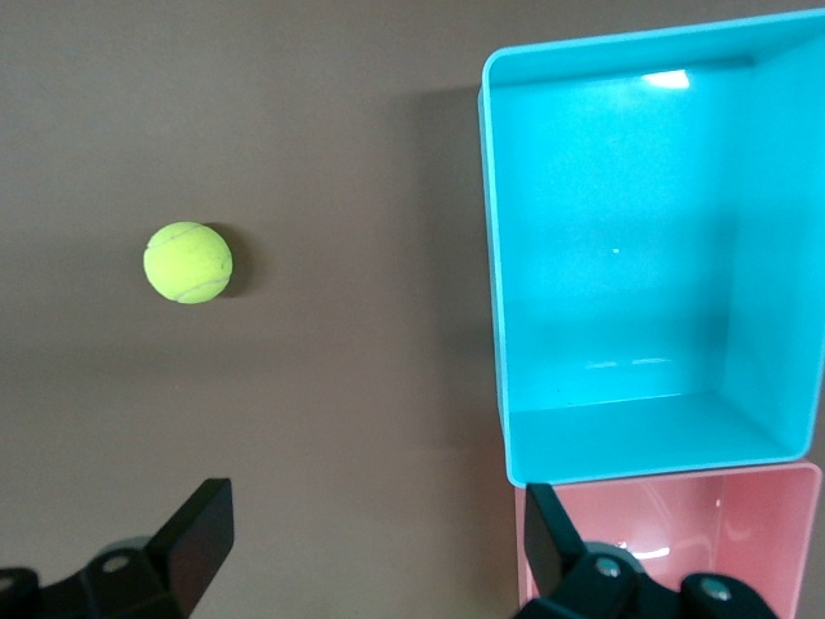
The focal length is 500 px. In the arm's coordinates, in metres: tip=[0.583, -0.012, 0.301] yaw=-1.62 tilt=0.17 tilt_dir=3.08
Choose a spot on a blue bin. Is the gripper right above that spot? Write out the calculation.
Blue bin: pixel (646, 259)
Going straight down, the gripper lands at: (400, 282)
Gap right in the picture: about 0.223 m
Gap up in the picture: about 0.019 m
Picture right, in the arm's axes = (cos(yaw), sin(yaw)) = (cos(-1.62), sin(-1.62)) = (-0.049, -0.999)
Picture up, in the arm's axes = (-sin(yaw), cos(yaw)) = (0.999, -0.049)
Move = gap right * picture right + gap up * picture up = 0.223 * (-0.049, -0.999) + 0.019 * (0.999, -0.049) = (0.008, -0.224) m
Goal = tip + move = (0.583, -0.012) + (0.008, -0.224) = (0.591, -0.236) m
Distance to move = sqrt(0.008^2 + (-0.224)^2) = 0.224 m
Lined up (within 0.02 m)? 0.224 >= 0.02, so no
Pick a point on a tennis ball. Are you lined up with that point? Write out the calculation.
Tennis ball: pixel (190, 262)
Going straight down, the gripper lands at: (400, 282)
Gap right in the picture: about -0.167 m
Gap up in the picture: about 0.031 m
Picture right, in the arm's axes = (cos(yaw), sin(yaw)) = (cos(-1.62), sin(-1.62)) = (-0.049, -0.999)
Picture up, in the arm's axes = (-sin(yaw), cos(yaw)) = (0.999, -0.049)
Move = gap right * picture right + gap up * picture up = -0.167 * (-0.049, -0.999) + 0.031 * (0.999, -0.049) = (0.039, 0.165) m
Goal = tip + move = (0.583, -0.012) + (0.039, 0.165) = (0.622, 0.153) m
Distance to move = sqrt(0.039^2 + 0.165^2) = 0.170 m
Lined up (within 0.02 m)? 0.170 >= 0.02, so no
